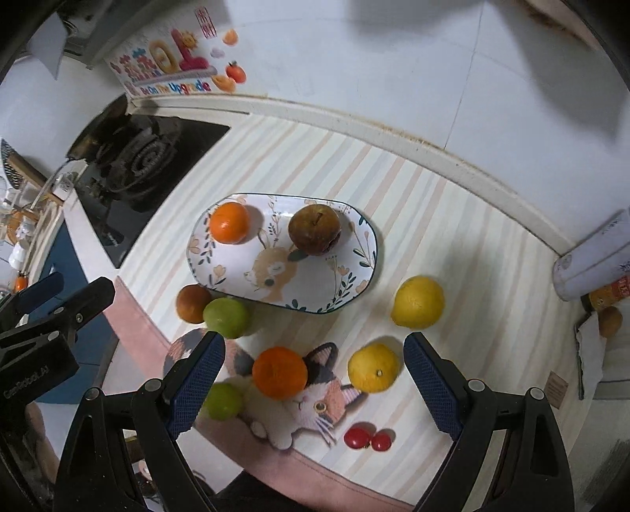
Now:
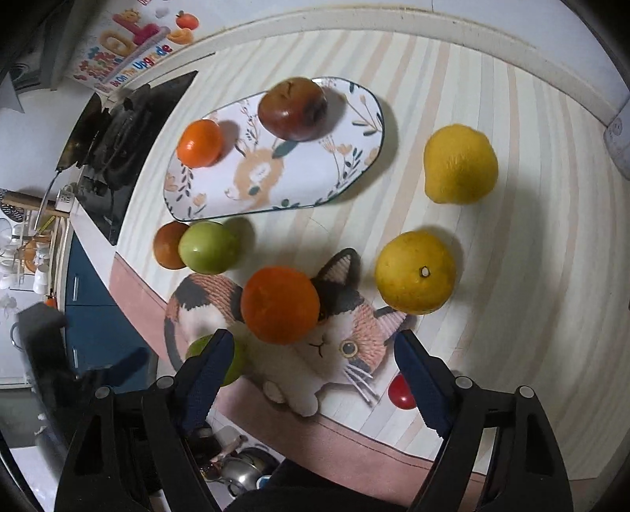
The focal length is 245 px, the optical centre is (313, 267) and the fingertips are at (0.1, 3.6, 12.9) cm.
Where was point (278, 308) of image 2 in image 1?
[282, 378]
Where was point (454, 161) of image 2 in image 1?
[414, 308]
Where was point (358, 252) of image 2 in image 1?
[337, 346]
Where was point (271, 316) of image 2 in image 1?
[276, 382]
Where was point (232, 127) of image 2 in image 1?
[258, 215]
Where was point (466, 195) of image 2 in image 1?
[417, 325]
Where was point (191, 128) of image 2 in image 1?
[227, 209]
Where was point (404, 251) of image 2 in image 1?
[369, 359]
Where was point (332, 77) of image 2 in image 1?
[348, 205]
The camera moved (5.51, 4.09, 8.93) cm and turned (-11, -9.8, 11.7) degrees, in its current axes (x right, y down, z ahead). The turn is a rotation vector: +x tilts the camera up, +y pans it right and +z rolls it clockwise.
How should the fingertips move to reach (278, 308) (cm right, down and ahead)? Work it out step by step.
Same point in image 1: (282, 378)
Lens distortion: small
Corrected for the turn = (282, 378) rotated by (11, 9.8, -11.7) degrees = (342, 325)
Disparity in x = 342 − 278 = 64 px
Pixels from centre = 342 − 313 = 29 px
Depth = (focal length × move right − pixels from centre × move ahead) ÷ disparity = (245 × 5.51 − 29 × 8.93) ÷ 64 = (1349.95 − 258.97) ÷ 64 = 1090.98 ÷ 64 = 17.0 cm
Right of the camera = (x − centre x) × depth ÷ focal length = (278 − 313) × 17.0 ÷ 245 = -2.4 cm
Down from the camera = (y − centre y) × depth ÷ focal length = (308 − 267) × 17.0 ÷ 245 = 2.8 cm
Offset = (right, down, depth) − fingertips = (-2.4, 2.8, 17.0) − (0.1, 3.6, 12.9) = (-2.5, -0.8, 4.1) cm
If I closed now, would that point be between the fingertips? no
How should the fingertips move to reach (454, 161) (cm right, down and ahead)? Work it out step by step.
Same point in image 1: (414, 308)
Lens distortion: too large to triangulate
Depth ≈ 12.9 cm
Right of the camera ≈ 9.3 cm
Down from the camera ≈ -7.0 cm
Offset = (right, down, depth) − fingertips = (9.3, -7.0, 12.9) − (0.1, 3.6, 12.9) = (9.2, -10.6, 0.0) cm
If I closed now, would that point be between the fingertips? no
